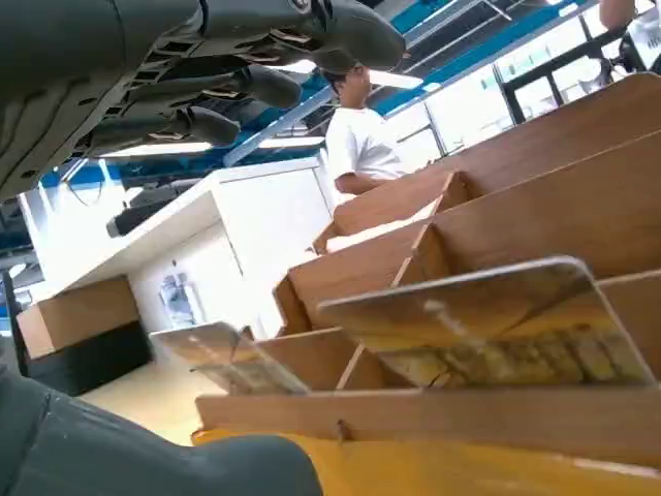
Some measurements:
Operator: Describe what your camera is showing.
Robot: A tilted view shows dark robot fingers near a brown wooden rack with compartments and glossy cards, with a person in a white top standing behind it in a bright indoor space.
Operator: Can you tell how far point 277,253 is from the camera?
Robot: approx. 55.3 cm
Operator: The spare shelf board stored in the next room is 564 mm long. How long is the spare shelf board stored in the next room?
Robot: The spare shelf board is 564 mm long.
Operator: Identify the one closer to the camera: point 494,396 or point 321,199.
Robot: point 494,396
Operator: By what amount is point 464,256 deeper than point 660,435?
Robot: approx. 12.0 cm
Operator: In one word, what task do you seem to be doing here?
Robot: Sorting
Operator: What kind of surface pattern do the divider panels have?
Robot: They have a brown wood-grain look.
Operator: Which is nearer to us in this shot, the spot @ 521,206 or the spot @ 262,238?
Robot: the spot @ 521,206
